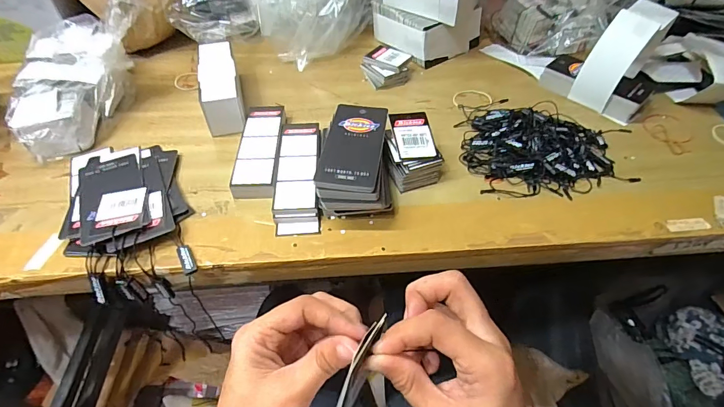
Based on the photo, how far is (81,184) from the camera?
345 mm

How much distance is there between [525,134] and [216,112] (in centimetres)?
31.2

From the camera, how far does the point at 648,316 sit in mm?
768

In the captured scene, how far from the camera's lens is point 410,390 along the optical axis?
0.200 m

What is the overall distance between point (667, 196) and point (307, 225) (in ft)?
1.094

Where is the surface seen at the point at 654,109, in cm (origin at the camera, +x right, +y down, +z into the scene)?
(33.9, -10.9, 44.7)

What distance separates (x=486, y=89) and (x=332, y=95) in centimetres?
18.9

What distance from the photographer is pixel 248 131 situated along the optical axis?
0.390 metres

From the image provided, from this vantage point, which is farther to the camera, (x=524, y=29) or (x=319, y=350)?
(x=524, y=29)

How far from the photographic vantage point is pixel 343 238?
1.058ft

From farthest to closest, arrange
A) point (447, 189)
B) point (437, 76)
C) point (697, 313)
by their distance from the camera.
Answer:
point (697, 313)
point (437, 76)
point (447, 189)

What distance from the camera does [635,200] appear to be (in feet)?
1.165

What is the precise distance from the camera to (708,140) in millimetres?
406

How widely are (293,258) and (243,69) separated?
1.003 ft

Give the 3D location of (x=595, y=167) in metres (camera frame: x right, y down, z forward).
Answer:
(0.227, -0.035, 0.375)

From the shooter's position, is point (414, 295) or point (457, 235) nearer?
point (414, 295)

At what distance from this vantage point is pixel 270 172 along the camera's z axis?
0.354 m

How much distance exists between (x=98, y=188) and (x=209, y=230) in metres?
0.109

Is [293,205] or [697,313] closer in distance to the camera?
[293,205]

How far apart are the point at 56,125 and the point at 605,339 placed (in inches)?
34.85

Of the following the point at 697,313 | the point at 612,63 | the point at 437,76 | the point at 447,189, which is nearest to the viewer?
the point at 447,189

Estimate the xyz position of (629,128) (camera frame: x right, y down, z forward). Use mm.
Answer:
(291, -82, 420)

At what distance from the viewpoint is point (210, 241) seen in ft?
1.045
